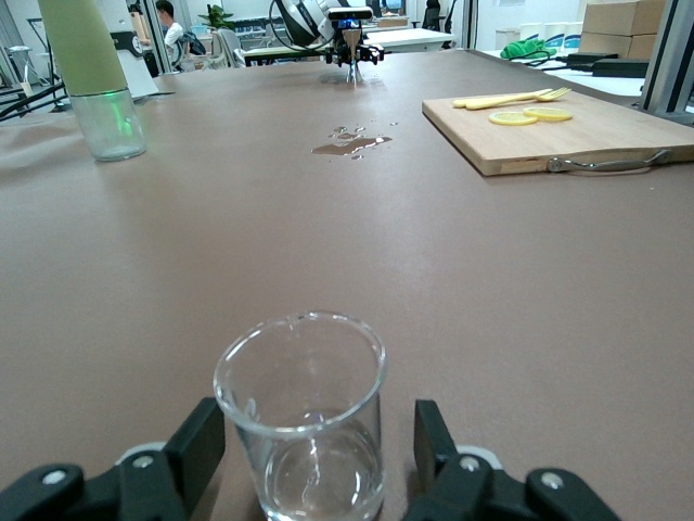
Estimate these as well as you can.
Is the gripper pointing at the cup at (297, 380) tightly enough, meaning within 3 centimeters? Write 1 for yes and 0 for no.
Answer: 1
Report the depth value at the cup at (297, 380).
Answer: around 16.2 centimeters
